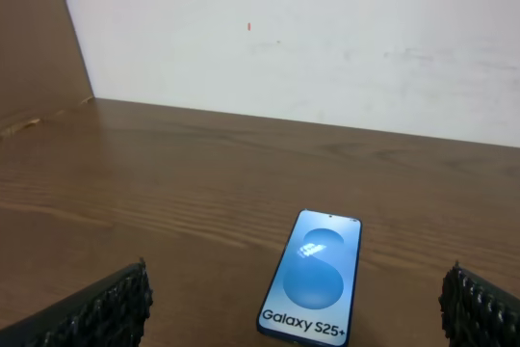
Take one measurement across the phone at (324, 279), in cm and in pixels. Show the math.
Real size: about 7.4 cm
Endpoints: (275, 272), (354, 284)
Apparent size = sqrt((354 - 275)^2 + (284 - 272)^2) = 80 px
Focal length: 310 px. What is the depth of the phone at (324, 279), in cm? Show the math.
Depth = focal length * real size / apparent size = 310 * 7.4 / 80 = 28.7 cm
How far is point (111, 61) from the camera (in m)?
0.616
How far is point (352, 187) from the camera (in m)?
0.434
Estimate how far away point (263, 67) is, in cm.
57.7
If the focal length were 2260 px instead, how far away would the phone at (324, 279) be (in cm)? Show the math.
Depth = focal length * real size / apparent size = 2260 * 7.4 / 80 = 209.1 cm
